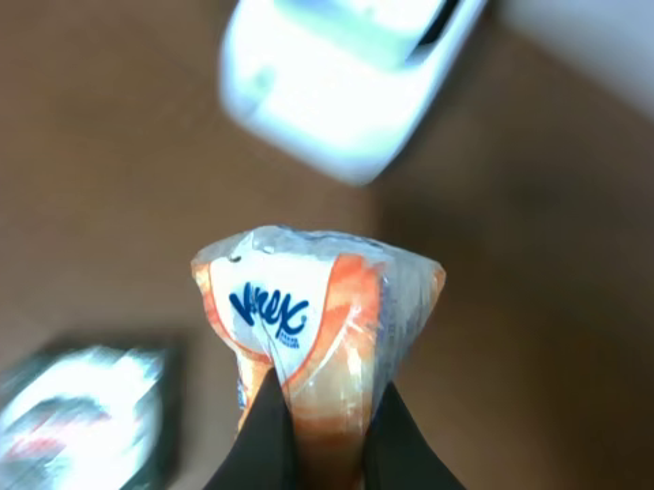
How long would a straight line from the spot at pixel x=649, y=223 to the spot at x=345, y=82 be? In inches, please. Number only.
7.6
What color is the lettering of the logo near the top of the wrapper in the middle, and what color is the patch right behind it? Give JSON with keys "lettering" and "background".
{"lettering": "dark blue", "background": "white"}
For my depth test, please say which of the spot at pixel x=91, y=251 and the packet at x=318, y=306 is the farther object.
spot at pixel x=91, y=251
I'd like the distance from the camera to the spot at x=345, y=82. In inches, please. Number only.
7.1
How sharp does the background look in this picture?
Very blurry and out of focus
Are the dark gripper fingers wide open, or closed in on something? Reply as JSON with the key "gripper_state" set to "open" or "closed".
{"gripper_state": "closed"}
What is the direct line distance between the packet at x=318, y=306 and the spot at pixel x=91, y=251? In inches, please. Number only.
7.0
